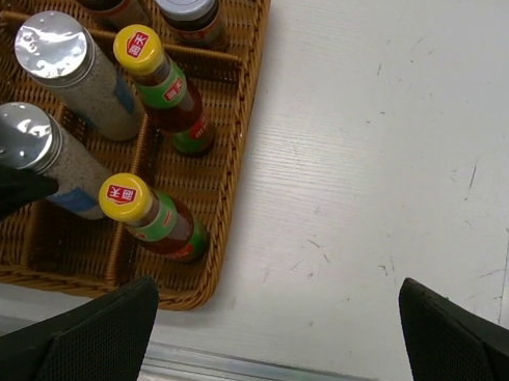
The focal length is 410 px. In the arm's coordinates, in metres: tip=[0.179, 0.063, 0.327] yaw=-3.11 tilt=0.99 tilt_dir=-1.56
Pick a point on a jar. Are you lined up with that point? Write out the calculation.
Jar: pixel (57, 52)
Where the gripper would land if lowered straight down: (278, 284)
Error right in the image ≈ -0.179 m
Error up in the image ≈ 0.182 m
Image right, in the arm's axes = (cos(yaw), sin(yaw)) = (cos(-3.11), sin(-3.11)) = (-1.000, -0.032)
Image up, in the arm's axes = (-sin(yaw), cos(yaw)) = (0.032, -1.000)
Move = error right × image right + error up × image up = -0.179 × (-1.000, -0.032) + 0.182 × (0.032, -1.000) = (0.185, -0.176) m
Goal = tip + move = (0.179, 0.063) + (0.185, -0.176) = (0.364, -0.113) m
Length of the move = √(0.185² + (-0.176)²) = 0.255 m
Lined up (within 0.02 m)? 0.255 ≥ 0.02, so no
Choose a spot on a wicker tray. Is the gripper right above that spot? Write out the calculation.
Wicker tray: pixel (43, 249)
Where the gripper would land if lowered straight down: (278, 284)
Error right in the image ≈ -0.248 m
Error up in the image ≈ 0.033 m
Image right, in the arm's axes = (cos(yaw), sin(yaw)) = (cos(-3.11), sin(-3.11)) = (-1.000, -0.032)
Image up, in the arm's axes = (-sin(yaw), cos(yaw)) = (0.032, -1.000)
Move = error right × image right + error up × image up = -0.248 × (-1.000, -0.032) + 0.033 × (0.032, -1.000) = (0.249, -0.025) m
Goal = tip + move = (0.179, 0.063) + (0.249, -0.025) = (0.428, 0.038) m
Length of the move = √(0.249² + (-0.025)²) = 0.250 m
Lined up (within 0.02 m)? 0.250 ≥ 0.02, so no
